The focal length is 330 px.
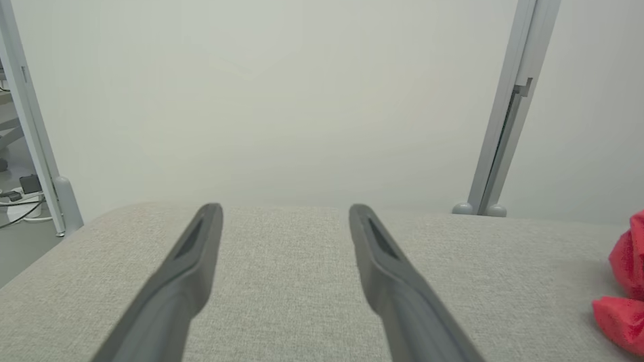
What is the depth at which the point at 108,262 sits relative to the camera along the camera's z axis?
1.061ft

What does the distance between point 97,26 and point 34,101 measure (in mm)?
276

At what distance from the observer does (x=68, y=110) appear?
0.727m

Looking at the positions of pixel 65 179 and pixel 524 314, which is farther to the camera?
pixel 65 179

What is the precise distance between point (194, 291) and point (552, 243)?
1.374 feet

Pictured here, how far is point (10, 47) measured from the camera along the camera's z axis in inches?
27.31

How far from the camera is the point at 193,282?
72 mm

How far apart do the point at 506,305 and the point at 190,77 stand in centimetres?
66.2

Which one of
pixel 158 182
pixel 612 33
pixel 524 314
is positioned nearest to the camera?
pixel 524 314

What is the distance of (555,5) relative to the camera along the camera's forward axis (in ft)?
1.921

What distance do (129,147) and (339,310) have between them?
0.700 m

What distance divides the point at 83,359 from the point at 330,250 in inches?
9.15

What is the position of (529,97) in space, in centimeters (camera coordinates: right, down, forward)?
(38.6, -15.7, 65.2)

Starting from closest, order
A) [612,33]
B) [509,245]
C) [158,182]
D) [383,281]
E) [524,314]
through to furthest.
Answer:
[383,281]
[524,314]
[509,245]
[612,33]
[158,182]

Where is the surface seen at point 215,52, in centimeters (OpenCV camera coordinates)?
(-21.4, -25.7, 65.1)

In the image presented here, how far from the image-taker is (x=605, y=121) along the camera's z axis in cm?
65.9

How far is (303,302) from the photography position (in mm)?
280

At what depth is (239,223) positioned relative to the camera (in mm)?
402

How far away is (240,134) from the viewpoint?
721 millimetres

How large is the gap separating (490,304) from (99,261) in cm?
37.8

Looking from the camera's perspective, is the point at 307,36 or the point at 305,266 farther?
the point at 307,36

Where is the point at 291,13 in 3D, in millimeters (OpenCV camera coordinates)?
(-57, -309, 613)

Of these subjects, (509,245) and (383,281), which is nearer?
(383,281)
